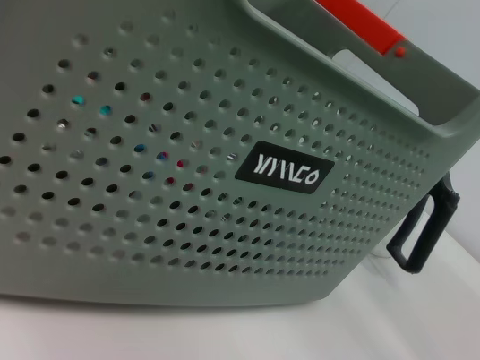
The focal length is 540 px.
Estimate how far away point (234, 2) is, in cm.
18.1
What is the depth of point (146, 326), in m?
0.27
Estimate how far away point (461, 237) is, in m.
0.93
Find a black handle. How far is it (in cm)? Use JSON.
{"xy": [447, 199], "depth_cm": 52.0}
